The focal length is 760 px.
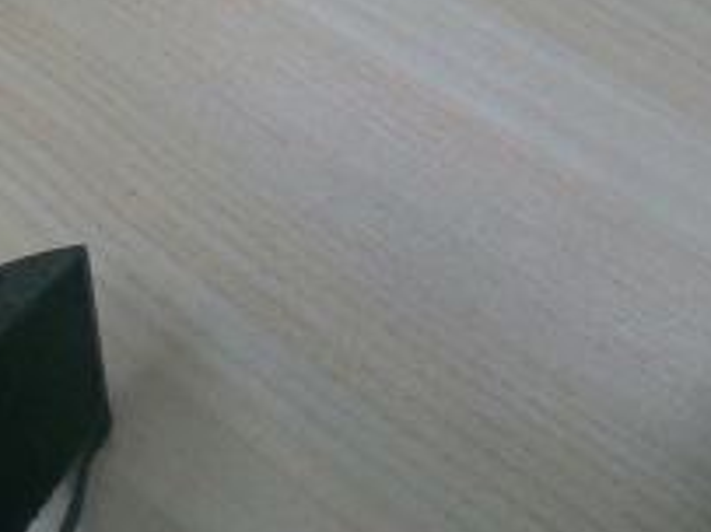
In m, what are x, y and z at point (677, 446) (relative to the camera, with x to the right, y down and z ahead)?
(0.041, 0.023, 0.094)

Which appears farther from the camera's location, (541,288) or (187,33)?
(187,33)

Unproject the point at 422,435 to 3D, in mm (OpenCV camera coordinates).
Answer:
(9, 21, 97)

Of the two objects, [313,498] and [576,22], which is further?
[576,22]

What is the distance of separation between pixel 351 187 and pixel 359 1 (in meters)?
0.04

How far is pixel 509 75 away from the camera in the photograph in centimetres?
11.9

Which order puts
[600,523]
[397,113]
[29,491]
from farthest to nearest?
[397,113] > [600,523] > [29,491]

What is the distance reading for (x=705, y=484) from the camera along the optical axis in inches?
3.64

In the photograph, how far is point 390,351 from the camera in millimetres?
101

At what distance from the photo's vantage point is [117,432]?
99 millimetres

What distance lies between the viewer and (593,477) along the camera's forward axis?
0.09 meters

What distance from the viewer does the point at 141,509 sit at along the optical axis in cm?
9.5

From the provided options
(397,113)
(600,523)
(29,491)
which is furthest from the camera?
(397,113)

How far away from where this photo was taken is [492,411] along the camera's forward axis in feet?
0.32

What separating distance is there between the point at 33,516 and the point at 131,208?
5.1 cm

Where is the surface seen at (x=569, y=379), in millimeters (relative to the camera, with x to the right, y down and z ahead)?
(28, 15, 98)

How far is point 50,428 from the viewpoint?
73 mm

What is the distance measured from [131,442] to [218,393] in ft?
0.04

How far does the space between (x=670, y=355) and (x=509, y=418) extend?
2.3 centimetres

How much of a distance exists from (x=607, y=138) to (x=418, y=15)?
3.7 centimetres

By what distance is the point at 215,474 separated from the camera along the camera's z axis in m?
0.10

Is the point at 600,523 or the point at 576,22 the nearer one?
the point at 600,523
